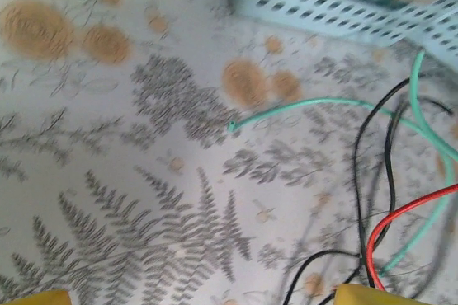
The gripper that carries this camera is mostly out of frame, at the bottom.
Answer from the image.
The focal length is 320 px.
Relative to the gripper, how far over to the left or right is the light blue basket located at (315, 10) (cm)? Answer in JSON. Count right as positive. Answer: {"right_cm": 9.4}
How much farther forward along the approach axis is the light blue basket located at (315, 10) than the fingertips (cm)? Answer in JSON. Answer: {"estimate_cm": 22.5}
